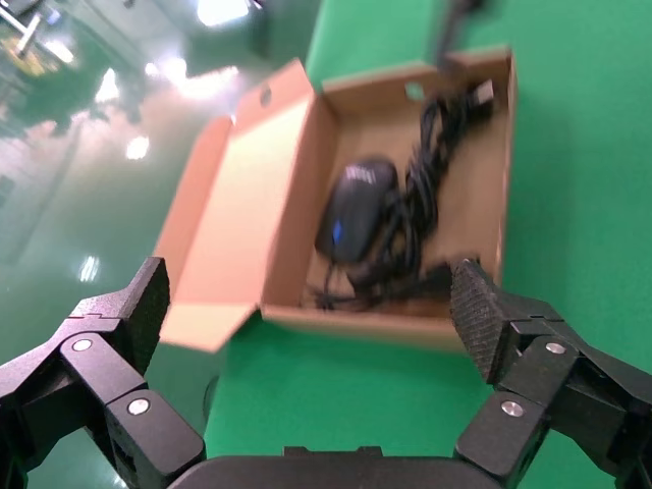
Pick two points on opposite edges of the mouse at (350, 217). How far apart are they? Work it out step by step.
Physical size ≈ 10.7 cm
Endpoints: (328, 257), (385, 158)
Size in the image = √((385 - 328)² + (257 - 158)²) = 114 px
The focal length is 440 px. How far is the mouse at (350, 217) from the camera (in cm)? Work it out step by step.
Depth = focal length · physical size / size in the image = 440 · 10.7 / 114 = 41.3 cm
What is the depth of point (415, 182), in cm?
37.1
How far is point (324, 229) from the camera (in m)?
0.427
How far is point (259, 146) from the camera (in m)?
0.524
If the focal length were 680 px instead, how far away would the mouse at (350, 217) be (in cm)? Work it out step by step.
Depth = focal length · physical size / size in the image = 680 · 10.7 / 114 = 63.8 cm
